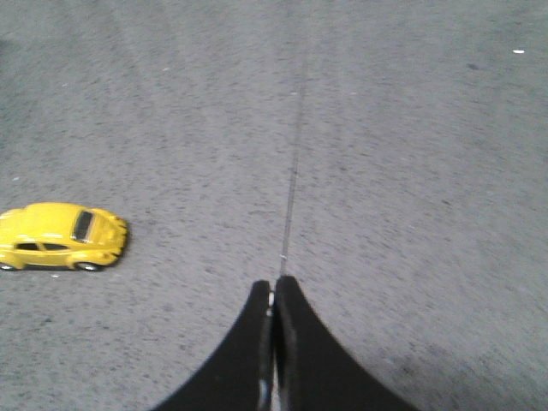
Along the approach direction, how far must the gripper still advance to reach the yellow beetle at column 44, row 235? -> 18.0 cm
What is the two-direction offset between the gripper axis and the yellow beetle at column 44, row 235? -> 16.8 cm to the left, 6.4 cm down
